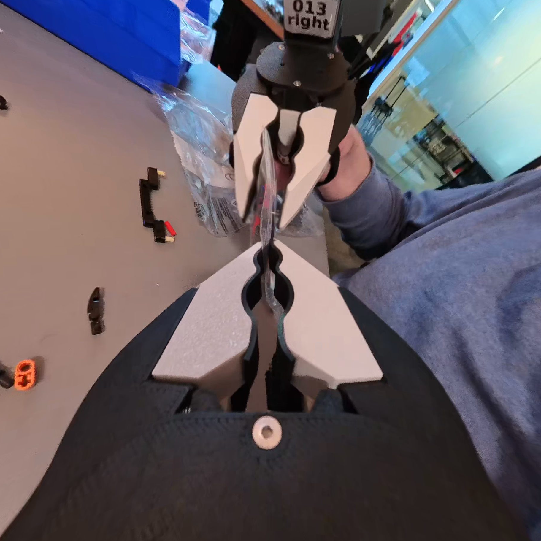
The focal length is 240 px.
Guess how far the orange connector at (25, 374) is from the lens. About 12.9 centimeters.
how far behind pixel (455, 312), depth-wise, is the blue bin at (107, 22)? About 4.4 centimeters.
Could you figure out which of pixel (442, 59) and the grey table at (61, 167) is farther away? Pixel (442, 59).
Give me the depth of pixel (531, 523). About 14.3 centimeters.
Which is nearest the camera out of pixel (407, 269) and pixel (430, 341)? Pixel (430, 341).
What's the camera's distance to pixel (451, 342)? About 19.6 centimeters.
